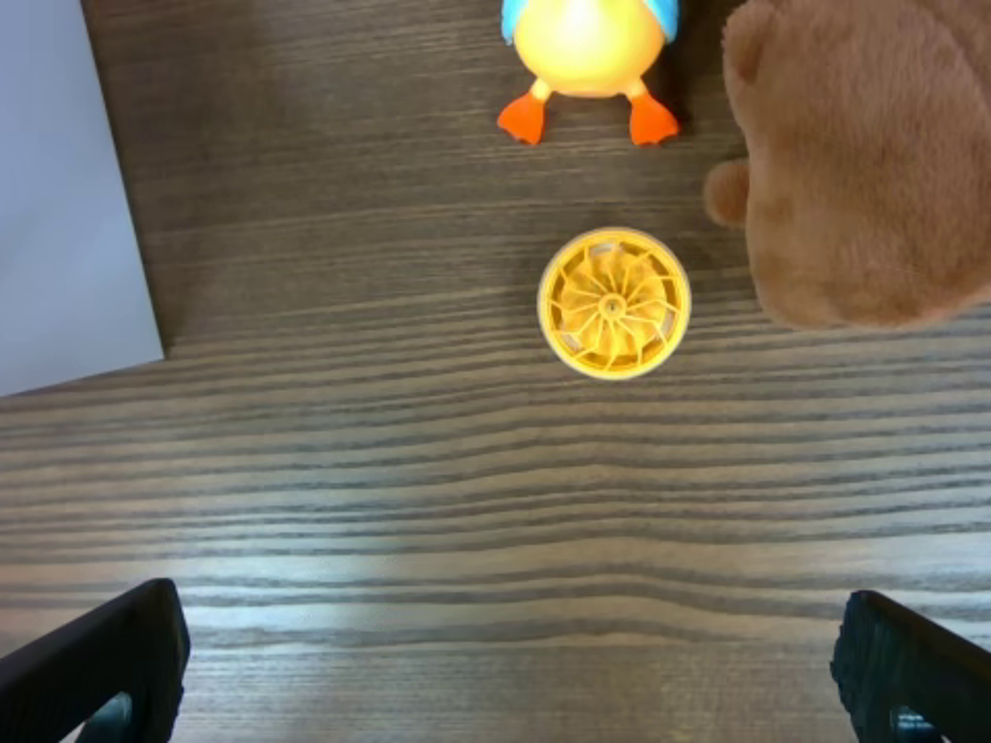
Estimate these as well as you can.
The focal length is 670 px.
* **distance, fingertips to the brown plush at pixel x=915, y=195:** 14.0 cm
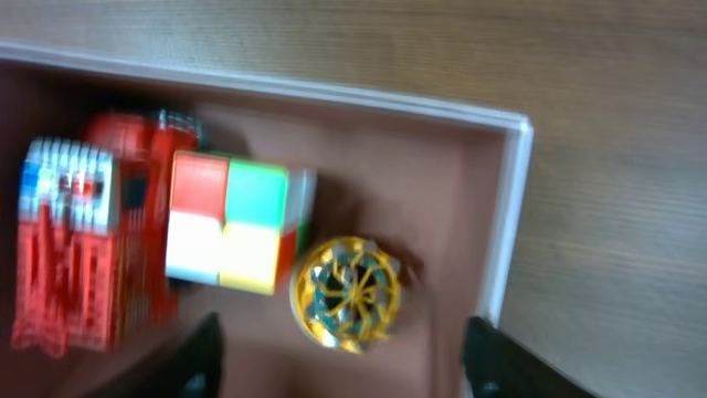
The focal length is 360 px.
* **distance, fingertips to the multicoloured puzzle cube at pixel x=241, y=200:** 7.0 cm
